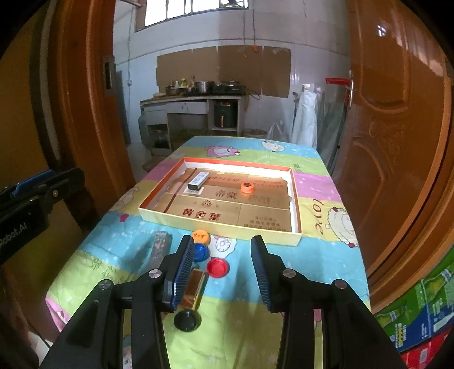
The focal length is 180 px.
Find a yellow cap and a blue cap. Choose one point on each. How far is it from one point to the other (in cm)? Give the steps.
Yellow cap: pixel (201, 236), depth ≈ 27.9 cm
Blue cap: pixel (202, 252), depth ≈ 25.7 cm
Difference in the image plane ≈ 2.0 cm
Depth difference = 27.9 − 25.7 = 2.2 cm
Straight-line distance = √(difference in the image plane² + depth difference²) = √(2.0² + 2.2²) = 3.0 cm
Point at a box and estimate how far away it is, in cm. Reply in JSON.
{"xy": [295, 198], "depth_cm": 33.8}
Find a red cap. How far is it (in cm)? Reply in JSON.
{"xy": [217, 266], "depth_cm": 24.2}
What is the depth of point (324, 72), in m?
1.466
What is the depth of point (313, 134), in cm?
130.0
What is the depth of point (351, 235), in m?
0.277
